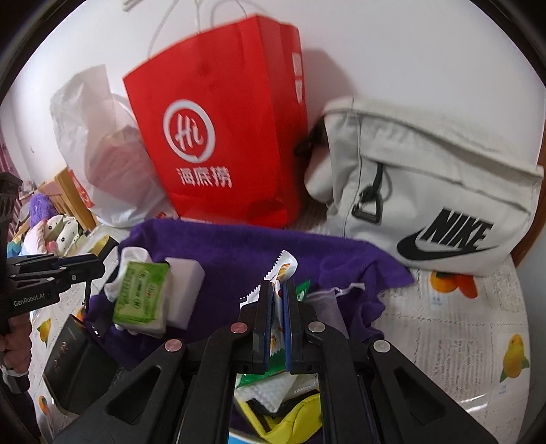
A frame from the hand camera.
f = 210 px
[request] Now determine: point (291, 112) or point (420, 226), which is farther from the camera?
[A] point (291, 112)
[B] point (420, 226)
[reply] [A] point (291, 112)
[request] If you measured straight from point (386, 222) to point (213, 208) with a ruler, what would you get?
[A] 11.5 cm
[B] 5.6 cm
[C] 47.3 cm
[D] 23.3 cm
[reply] [D] 23.3 cm
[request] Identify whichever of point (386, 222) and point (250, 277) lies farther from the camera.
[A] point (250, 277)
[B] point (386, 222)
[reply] [A] point (250, 277)
